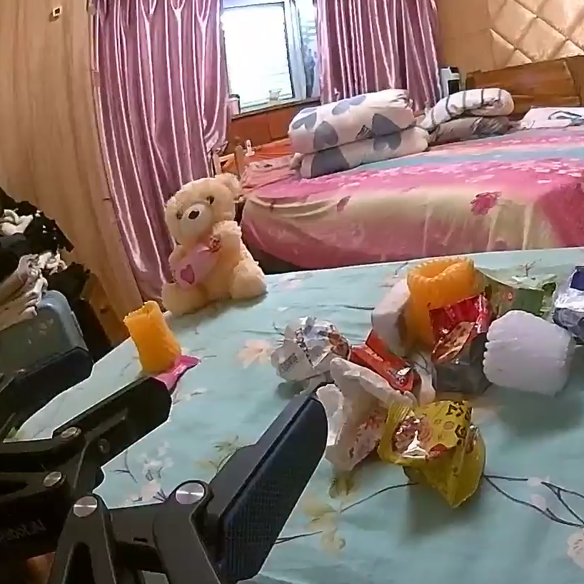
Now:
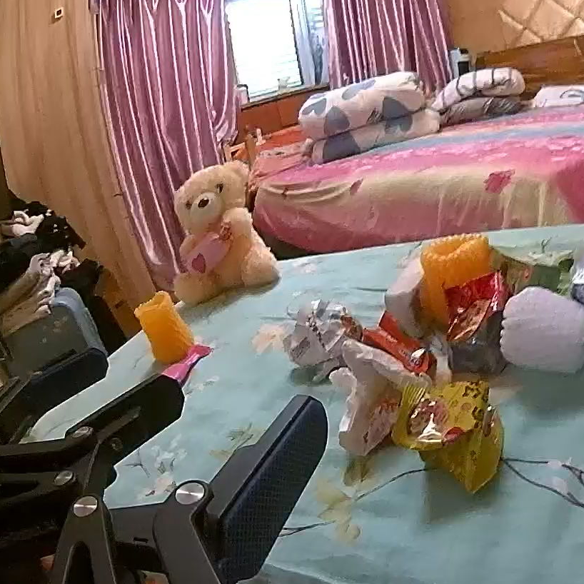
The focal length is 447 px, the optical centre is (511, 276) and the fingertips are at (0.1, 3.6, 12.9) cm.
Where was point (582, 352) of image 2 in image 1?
[562, 374]
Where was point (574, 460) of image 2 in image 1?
[553, 477]
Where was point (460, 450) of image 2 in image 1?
[443, 467]
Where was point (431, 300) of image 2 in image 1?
[416, 321]
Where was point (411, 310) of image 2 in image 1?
[397, 329]
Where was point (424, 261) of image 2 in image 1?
[410, 282]
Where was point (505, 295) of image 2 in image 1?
[488, 317]
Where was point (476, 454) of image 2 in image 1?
[459, 470]
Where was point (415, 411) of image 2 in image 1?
[400, 428]
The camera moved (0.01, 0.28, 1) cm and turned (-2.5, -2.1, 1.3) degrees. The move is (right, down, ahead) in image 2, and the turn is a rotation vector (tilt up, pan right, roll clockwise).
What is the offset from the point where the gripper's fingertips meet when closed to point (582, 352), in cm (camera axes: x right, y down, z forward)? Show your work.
Same point in image 1: (562, 374)
Lens distortion: small
With the camera's turn undone = (562, 374) rotated by (2.5, 2.1, -1.3) degrees = (580, 353)
Shift in x = 580 - 582 = -2 px, too small to triangulate
Depth by eye ≈ 29.4 cm
Right of the camera ≈ 4.8 cm
Down from the camera ≈ 5.1 cm
Offset = (right, down, depth) - fingertips = (4.8, 5.1, 29.4) - (0.1, 3.6, 12.9) = (4.7, 1.5, 16.5) cm
If I closed now, would that point be between the fingertips? no
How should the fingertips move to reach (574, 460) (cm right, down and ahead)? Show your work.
Same point in image 1: (553, 477)
Lens distortion: too large to triangulate
Depth by eye ≈ 23.3 cm
Right of the camera ≈ 3.5 cm
Down from the camera ≈ 10.3 cm
Offset = (right, down, depth) - fingertips = (3.5, 10.3, 23.3) - (0.1, 3.6, 12.9) = (3.4, 6.7, 10.4) cm
If I closed now, would that point be between the fingertips? no
